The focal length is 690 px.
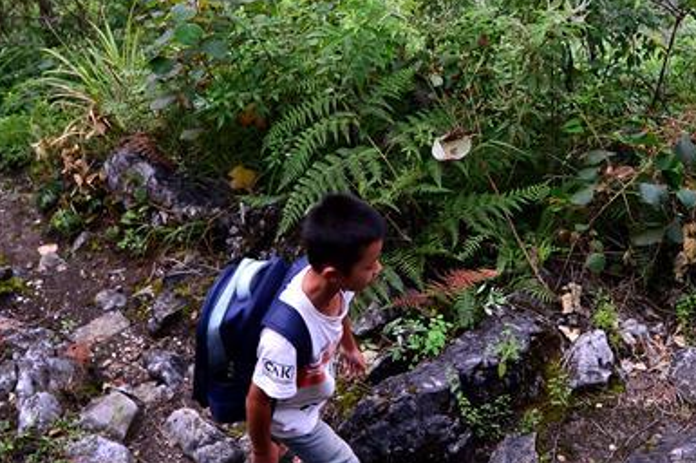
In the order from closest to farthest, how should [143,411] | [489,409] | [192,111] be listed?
[489,409], [143,411], [192,111]

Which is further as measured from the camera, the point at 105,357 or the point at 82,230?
the point at 82,230

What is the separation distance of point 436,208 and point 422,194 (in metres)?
0.11

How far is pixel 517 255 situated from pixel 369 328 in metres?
0.78

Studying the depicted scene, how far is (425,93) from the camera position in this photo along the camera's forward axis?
3.56m

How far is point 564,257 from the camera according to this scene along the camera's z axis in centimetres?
326

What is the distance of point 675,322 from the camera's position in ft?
10.00

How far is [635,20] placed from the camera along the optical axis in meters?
3.43

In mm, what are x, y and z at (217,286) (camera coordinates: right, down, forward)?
(-406, 173, 2397)

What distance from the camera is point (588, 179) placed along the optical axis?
10.4 feet

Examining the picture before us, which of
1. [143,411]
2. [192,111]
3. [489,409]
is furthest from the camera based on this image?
[192,111]

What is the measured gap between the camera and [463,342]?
2966 mm

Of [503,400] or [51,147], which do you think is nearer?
[503,400]

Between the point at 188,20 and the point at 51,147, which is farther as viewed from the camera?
the point at 51,147

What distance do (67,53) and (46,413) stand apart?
3279 millimetres

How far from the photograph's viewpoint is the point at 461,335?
9.91 ft

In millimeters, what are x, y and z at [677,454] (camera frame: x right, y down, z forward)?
(1249, 836, 2499)

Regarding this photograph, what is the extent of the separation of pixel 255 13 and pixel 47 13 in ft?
11.0

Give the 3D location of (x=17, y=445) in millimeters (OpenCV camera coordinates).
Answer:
(-1305, 855, 3119)

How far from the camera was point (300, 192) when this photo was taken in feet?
10.8

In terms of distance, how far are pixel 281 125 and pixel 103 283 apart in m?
1.40

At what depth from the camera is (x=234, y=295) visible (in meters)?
2.35

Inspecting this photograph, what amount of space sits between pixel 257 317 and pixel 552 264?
1.63m
